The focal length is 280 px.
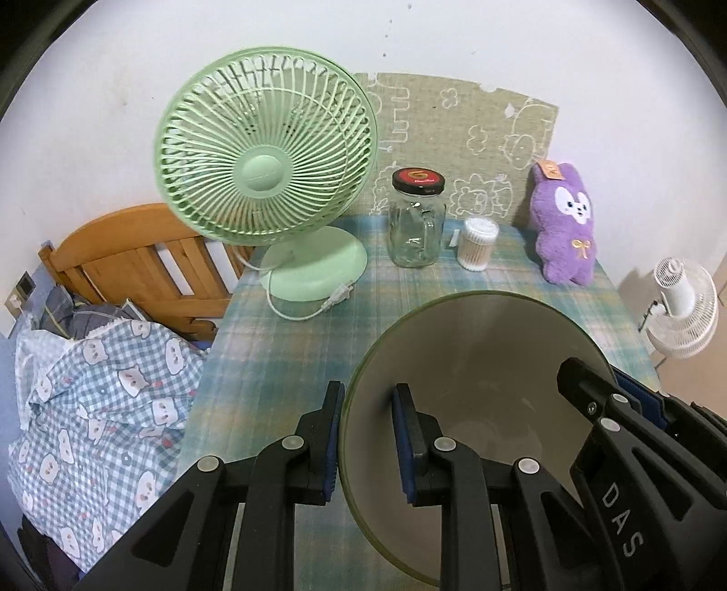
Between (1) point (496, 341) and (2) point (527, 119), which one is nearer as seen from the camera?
(1) point (496, 341)

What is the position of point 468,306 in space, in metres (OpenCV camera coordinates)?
(0.046, -0.005, 0.121)

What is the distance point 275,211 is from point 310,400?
7.83 inches

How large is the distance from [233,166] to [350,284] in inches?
9.17

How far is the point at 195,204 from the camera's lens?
21.7 cm

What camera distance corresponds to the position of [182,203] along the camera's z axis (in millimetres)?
217

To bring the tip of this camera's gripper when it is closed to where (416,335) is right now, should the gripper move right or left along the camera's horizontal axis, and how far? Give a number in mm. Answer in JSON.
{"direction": "right", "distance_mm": 22}

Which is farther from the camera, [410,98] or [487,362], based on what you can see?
[410,98]

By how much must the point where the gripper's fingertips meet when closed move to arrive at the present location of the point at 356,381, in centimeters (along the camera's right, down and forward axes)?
(-0.4, -1.1, -2.9)

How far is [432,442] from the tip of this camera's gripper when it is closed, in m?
0.055

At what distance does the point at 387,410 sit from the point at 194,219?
26.3cm

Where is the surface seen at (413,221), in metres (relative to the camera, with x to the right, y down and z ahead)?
(0.062, -0.126, 0.350)

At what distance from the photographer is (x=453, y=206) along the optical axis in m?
0.477

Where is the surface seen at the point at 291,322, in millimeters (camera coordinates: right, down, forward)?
(-101, 7, 363)

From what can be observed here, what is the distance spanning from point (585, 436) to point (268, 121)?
29.3 centimetres

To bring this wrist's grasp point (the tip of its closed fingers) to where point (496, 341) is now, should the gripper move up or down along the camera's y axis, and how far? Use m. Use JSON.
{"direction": "up", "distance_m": 0.023}

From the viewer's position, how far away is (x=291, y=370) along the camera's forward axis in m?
0.318

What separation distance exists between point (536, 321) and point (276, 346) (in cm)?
29.9

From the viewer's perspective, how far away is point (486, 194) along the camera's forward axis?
17.62 inches

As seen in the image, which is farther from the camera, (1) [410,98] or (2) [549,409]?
(1) [410,98]

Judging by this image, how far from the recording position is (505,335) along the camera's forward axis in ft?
0.408

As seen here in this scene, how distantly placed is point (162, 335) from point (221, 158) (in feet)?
2.121

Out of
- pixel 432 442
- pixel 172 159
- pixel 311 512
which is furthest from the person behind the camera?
pixel 311 512

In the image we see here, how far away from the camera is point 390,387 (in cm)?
11.6

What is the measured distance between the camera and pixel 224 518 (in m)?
0.054

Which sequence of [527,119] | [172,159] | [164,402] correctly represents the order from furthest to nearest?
[164,402] → [527,119] → [172,159]

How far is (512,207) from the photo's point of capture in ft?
1.515
